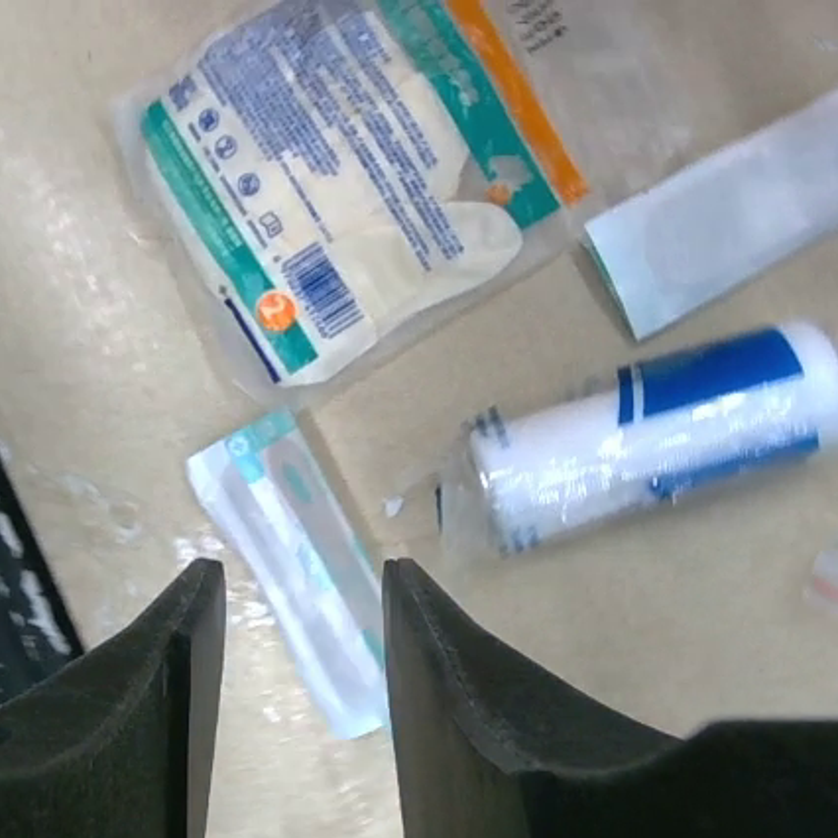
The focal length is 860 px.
(1) Quick check: fingertips to the bandage roll at (715, 412), along the approach axis, how far in centimetres?
Solution: 4.7 centimetres
(2) In this picture, the bandage roll at (715, 412) is left of the gripper or right?
Solution: right
